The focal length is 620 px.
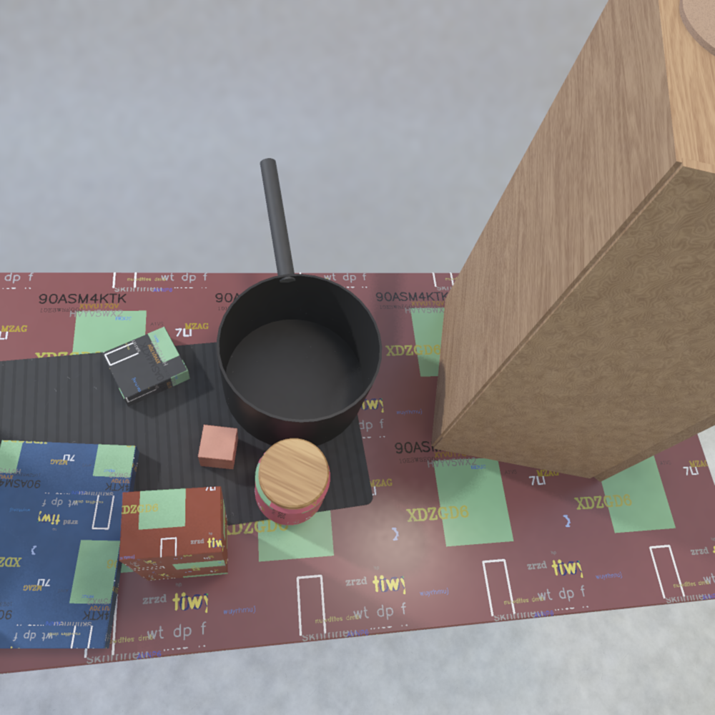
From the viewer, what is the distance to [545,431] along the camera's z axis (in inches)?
29.07

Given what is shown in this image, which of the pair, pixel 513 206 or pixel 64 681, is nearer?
pixel 513 206

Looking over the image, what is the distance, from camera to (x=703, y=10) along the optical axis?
0.421m

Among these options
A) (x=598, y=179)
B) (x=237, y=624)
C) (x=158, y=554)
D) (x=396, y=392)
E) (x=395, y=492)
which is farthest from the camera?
(x=396, y=392)

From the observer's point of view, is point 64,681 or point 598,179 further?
point 64,681

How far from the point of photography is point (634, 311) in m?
0.493

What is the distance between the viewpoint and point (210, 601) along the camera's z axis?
726 millimetres

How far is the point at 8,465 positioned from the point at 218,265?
2.382ft

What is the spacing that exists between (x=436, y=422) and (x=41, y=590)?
20.02 inches

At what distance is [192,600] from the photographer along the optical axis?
0.724 m

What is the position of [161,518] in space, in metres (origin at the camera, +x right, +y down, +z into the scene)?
(-0.184, 0.152, 0.589)

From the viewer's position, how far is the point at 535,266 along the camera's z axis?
56.7 cm

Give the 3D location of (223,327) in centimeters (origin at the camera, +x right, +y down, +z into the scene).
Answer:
(-16.3, -3.7, 76.0)

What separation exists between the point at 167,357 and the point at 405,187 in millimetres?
602

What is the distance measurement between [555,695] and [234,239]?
1298 mm

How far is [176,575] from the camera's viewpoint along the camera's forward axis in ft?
2.312

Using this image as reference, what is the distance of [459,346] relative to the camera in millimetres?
802
